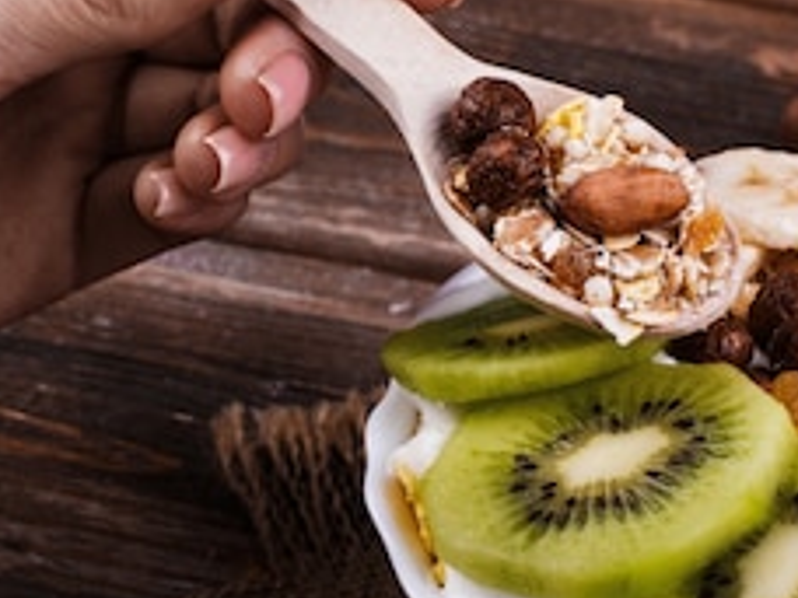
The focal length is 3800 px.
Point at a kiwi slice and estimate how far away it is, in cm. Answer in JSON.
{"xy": [603, 484], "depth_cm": 56.4}
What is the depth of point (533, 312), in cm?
59.8
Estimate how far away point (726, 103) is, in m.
0.74
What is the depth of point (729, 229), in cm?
60.3
